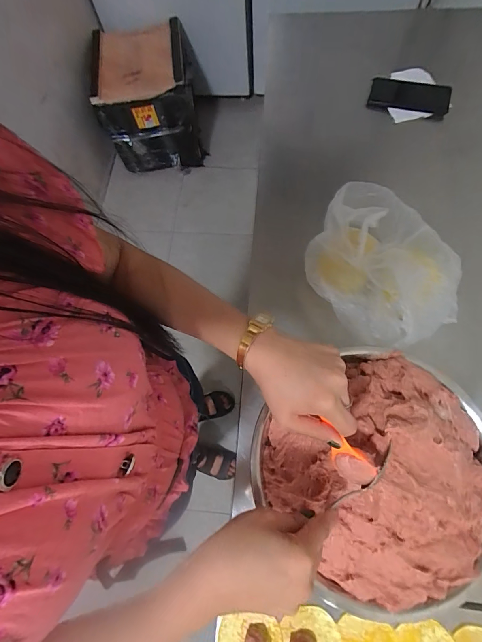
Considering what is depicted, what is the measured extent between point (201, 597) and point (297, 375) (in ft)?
0.584

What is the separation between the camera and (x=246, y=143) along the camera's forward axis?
64.60 inches

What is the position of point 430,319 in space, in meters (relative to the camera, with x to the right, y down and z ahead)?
(0.253, -0.001, 0.430)

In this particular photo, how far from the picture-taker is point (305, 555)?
0.777 ft

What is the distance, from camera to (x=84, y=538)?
0.682 feet

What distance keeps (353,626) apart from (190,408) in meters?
0.353

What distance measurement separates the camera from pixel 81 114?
137.7 centimetres

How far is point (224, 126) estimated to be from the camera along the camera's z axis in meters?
1.701

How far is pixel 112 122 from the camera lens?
4.564 feet

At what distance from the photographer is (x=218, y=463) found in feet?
3.832

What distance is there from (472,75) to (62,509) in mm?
1001

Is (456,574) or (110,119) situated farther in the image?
(110,119)

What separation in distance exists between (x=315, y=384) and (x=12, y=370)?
0.216 m

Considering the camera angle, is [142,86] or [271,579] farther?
[142,86]

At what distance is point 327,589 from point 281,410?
0.740 feet

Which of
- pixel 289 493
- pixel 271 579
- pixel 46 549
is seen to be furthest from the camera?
pixel 289 493

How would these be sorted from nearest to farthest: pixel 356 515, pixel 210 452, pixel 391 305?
pixel 356 515, pixel 391 305, pixel 210 452

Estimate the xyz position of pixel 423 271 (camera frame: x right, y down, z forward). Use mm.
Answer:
(241, -66, 427)

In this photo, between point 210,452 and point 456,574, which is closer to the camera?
point 456,574

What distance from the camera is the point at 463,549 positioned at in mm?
345

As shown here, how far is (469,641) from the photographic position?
41.3 cm

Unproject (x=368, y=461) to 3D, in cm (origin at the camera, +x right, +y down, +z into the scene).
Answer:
(11.8, 13.0, 29.9)

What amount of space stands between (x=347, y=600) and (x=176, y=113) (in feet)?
5.484
